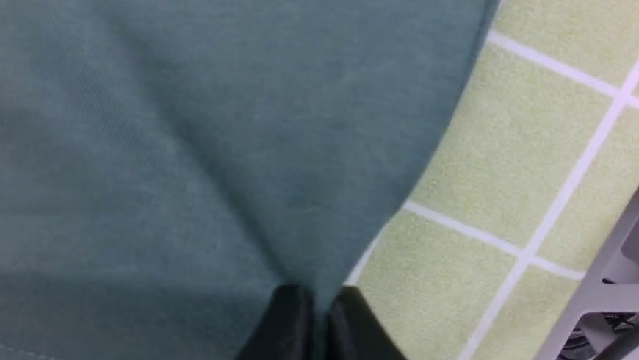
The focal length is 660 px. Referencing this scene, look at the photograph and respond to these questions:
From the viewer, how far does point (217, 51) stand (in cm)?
15.0

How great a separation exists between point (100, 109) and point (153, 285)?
4.4 cm

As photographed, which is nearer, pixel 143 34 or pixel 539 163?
pixel 143 34

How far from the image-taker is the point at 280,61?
151 mm

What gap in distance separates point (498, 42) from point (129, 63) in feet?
0.283

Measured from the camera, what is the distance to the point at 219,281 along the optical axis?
15.8 centimetres

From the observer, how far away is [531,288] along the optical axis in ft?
0.596

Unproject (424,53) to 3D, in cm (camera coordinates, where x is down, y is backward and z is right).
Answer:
(-2.9, -15.3, 2.4)

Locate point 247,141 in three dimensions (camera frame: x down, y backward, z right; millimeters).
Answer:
(-9, -153, -17)

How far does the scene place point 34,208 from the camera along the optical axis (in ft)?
0.515

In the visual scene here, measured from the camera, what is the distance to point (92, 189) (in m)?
0.156

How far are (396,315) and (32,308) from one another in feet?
0.308

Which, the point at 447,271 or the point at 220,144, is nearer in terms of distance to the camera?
the point at 220,144

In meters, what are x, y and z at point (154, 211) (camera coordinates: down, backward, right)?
(0.007, -0.156, -0.039)

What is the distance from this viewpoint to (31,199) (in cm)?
15.7

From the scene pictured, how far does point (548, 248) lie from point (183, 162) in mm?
98

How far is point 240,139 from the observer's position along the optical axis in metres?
0.153

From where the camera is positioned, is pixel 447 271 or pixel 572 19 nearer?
pixel 572 19

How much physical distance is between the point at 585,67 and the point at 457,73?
33mm

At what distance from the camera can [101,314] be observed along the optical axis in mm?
162

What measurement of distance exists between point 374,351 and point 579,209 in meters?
0.104
